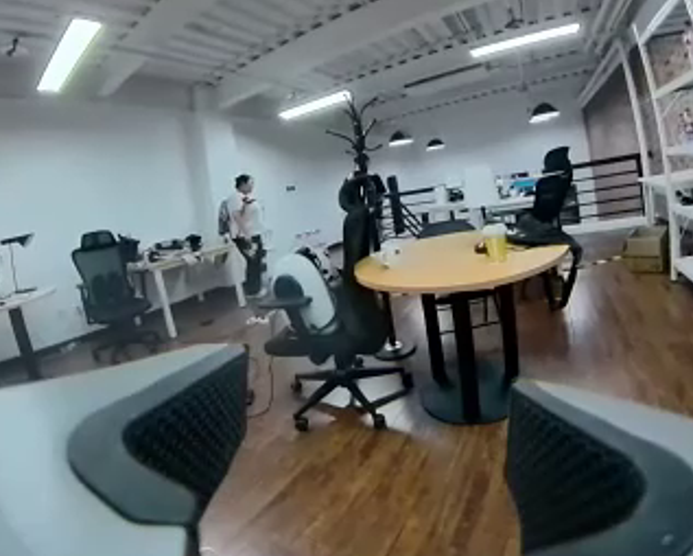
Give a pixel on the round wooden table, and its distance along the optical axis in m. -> 460,268, 1.2 m
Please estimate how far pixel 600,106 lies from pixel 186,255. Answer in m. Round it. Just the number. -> 5.6
